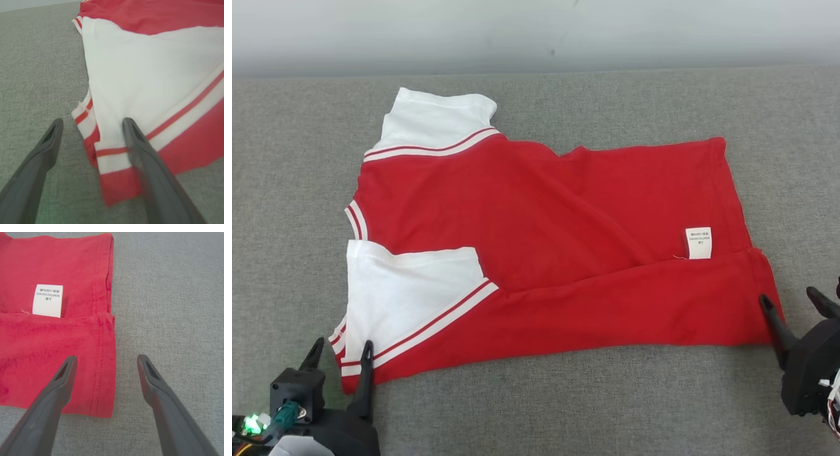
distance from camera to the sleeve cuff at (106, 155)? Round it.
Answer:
10 cm
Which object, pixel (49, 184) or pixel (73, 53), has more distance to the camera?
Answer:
Pixel (73, 53)
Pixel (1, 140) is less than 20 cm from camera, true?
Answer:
Yes
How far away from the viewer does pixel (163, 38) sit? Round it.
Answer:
16 cm
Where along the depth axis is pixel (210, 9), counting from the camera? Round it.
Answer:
19 cm
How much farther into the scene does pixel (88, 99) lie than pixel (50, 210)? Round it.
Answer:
4 cm
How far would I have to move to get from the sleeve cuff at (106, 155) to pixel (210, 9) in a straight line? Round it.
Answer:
21 cm
